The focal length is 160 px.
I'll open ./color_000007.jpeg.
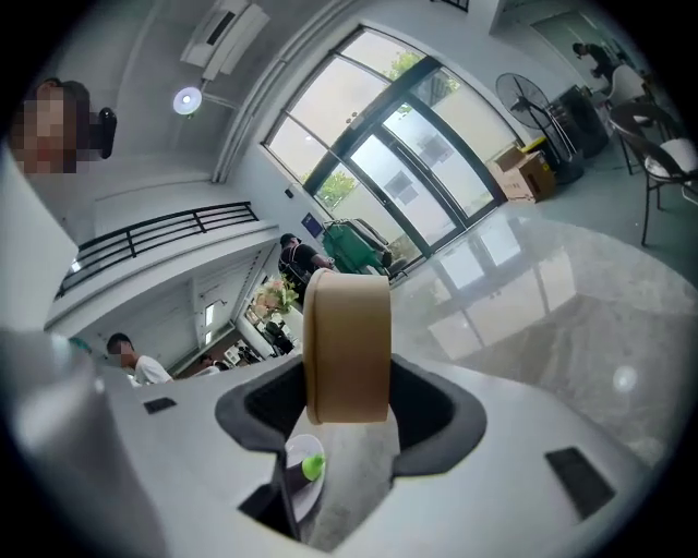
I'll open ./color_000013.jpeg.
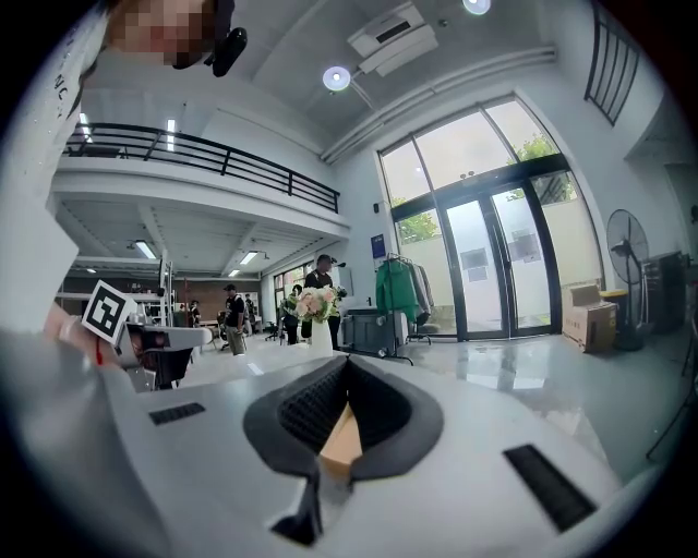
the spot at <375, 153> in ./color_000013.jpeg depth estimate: 10.7 feet
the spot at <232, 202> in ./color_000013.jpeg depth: 6.3 feet
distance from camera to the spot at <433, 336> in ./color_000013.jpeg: 8.4 feet
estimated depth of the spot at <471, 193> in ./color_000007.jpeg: 6.6 feet
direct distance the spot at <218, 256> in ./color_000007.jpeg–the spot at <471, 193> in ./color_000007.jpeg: 13.1 feet
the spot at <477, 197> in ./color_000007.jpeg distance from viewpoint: 6.6 feet
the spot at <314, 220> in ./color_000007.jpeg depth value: 9.5 feet
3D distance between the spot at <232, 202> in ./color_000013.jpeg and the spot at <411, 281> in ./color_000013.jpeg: 8.7 feet
